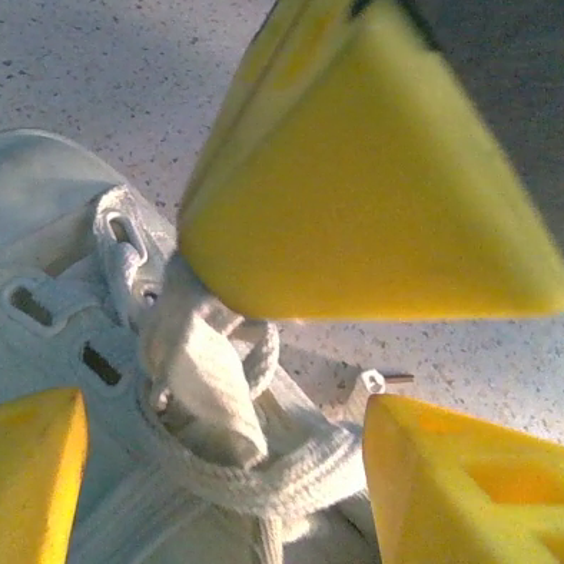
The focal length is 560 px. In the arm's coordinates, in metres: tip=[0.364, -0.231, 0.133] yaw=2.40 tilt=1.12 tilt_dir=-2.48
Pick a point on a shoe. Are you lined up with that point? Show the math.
Shoe: pixel (42, 262)
Going straight down, the gripper lands at: (223, 424)
Gap right in the picture ≈ -0.037 m
Gap up in the picture ≈ 0.064 m
Picture right, in the arm's axes = (cos(yaw), sin(yaw)) = (cos(2.40), sin(2.40)) = (-0.737, 0.675)
Picture up, in the arm's axes = (-sin(yaw), cos(yaw)) = (-0.675, -0.737)
Move = gap right · picture right + gap up · picture up = -0.037 · (-0.737, 0.675) + 0.064 · (-0.675, -0.737) = (-0.016, -0.072) m
Goal = tip + move = (0.364, -0.231) + (-0.016, -0.072) = (0.348, -0.303) m
Distance to move = √((-0.016)² + (-0.072)²) = 0.074 m
Lined up (within 0.02 m)? 0.074 ≥ 0.02, so no
